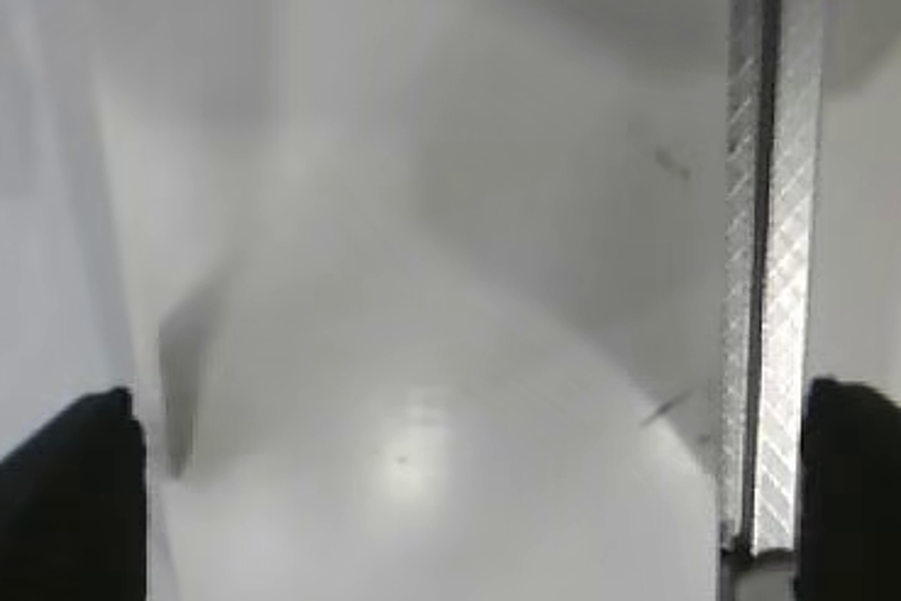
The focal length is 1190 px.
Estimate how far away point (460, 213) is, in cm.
11.5
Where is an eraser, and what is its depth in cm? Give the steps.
Pixel: (423, 333)
Edges: (137, 324), (716, 324)
Size in the image = 716 - 137 = 579 px
Real size ≈ 5.9 cm
Distance from the camera = focal length * real size / size in the image = 1190 * 5.9 / 579 = 12.1 cm
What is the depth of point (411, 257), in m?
0.117
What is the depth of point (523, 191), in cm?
11.4
